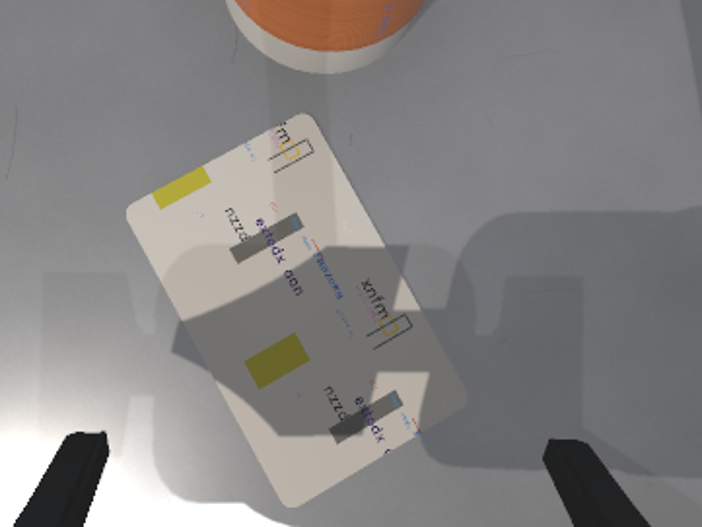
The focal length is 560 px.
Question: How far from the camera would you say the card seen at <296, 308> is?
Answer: Roughly 14.2 centimeters.

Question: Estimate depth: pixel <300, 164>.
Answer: Roughly 14.3 centimeters.

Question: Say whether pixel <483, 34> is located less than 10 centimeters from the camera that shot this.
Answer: No.

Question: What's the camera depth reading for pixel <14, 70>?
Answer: Roughly 13.3 centimeters.

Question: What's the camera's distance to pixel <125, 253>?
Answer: Roughly 13.7 centimeters.

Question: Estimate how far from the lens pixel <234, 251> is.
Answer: Roughly 14.0 centimeters.

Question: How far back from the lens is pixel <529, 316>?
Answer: Roughly 15.2 centimeters.

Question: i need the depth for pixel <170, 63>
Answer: Roughly 13.9 centimeters.

